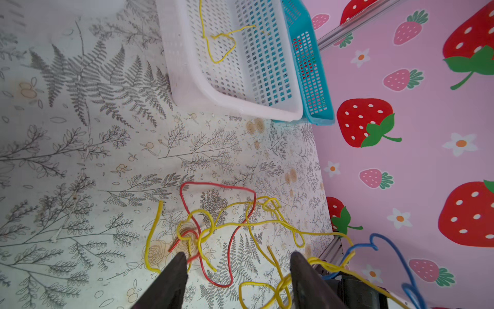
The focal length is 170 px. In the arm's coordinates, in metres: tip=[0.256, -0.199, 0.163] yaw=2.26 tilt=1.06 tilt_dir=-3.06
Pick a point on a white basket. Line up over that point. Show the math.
White basket: pixel (249, 85)
Where the gripper would land: (140, 244)
Error right in the picture ≈ 0.172 m
Error up in the picture ≈ 0.301 m
Picture right, in the arm's axes = (cos(yaw), sin(yaw)) = (cos(2.26), sin(2.26)) = (-0.636, 0.772)
Picture up, in the arm's axes = (-sin(yaw), cos(yaw)) = (-0.772, -0.636)
Move = error right · picture right + error up · picture up = 0.172 · (-0.636, 0.772) + 0.301 · (-0.772, -0.636) = (-0.342, -0.059) m
New position = tip + move = (0.256, -0.199) + (-0.342, -0.059) = (-0.086, -0.258) m
Distance to move = √((-0.342)² + (-0.059)²) = 0.347 m
Already lined up (within 0.02 m)? 0.347 ≥ 0.02, so no
